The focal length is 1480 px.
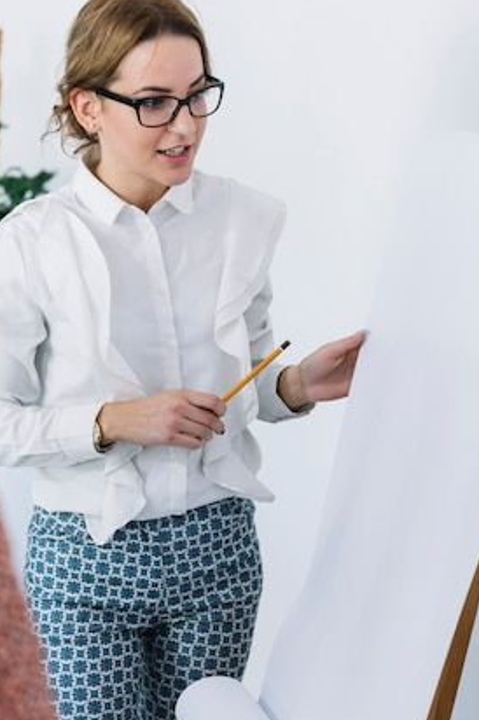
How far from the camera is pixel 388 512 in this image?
1.40 meters

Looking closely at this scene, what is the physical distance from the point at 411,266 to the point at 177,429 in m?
0.32

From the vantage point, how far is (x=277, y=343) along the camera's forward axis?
2.69 m

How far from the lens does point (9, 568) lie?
31.5 inches

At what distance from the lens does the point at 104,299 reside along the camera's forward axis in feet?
5.59

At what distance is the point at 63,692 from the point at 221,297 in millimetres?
496

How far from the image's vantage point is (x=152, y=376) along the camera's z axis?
1.76 m

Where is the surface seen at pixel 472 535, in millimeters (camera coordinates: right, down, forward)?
(194, 146, 1239)

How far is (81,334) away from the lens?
1.70 metres

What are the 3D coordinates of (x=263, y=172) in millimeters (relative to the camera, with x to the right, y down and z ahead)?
(43, -346, 2719)

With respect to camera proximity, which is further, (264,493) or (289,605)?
(289,605)

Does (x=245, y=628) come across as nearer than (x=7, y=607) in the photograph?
No

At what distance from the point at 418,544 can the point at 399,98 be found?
987 millimetres

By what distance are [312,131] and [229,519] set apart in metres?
0.89

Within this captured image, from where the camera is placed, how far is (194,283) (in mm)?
1773

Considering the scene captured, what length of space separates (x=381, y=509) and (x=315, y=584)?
0.50 feet

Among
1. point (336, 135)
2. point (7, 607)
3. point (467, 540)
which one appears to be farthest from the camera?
point (336, 135)

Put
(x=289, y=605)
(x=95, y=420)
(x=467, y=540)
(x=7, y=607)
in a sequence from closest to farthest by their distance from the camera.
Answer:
(x=7, y=607), (x=467, y=540), (x=95, y=420), (x=289, y=605)

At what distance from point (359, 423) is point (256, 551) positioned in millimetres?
380

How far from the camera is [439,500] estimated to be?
130cm

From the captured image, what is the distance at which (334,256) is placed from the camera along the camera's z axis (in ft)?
7.87

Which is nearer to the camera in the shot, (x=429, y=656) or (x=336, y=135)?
(x=429, y=656)

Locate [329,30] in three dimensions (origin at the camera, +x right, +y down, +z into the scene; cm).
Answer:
(14, -52, 234)
